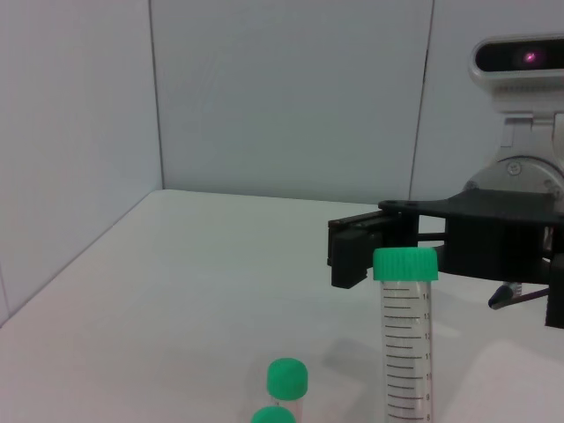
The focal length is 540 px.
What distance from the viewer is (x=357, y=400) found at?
1.380 feet

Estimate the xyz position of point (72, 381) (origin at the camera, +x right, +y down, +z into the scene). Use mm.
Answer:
(-161, 133, 430)

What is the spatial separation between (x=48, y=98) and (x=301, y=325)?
1.074 feet

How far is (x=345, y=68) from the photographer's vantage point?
0.728 metres

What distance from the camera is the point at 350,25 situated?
70.5 cm

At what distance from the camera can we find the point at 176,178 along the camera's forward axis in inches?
32.59

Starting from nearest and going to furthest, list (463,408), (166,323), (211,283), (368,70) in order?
1. (463,408)
2. (166,323)
3. (211,283)
4. (368,70)

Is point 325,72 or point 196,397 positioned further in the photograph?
point 325,72

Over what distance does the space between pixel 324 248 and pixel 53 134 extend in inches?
13.00

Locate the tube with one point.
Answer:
(405,330)

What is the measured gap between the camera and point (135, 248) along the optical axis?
2.114 ft

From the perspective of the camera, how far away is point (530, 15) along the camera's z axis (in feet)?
2.211

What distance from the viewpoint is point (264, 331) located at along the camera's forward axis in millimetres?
498

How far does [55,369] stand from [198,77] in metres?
0.452

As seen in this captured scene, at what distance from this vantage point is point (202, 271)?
0.597 metres

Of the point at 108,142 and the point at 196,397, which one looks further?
the point at 108,142

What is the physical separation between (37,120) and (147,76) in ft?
0.830

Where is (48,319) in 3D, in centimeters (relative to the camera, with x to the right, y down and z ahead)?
(-21.2, 9.9, 50.5)
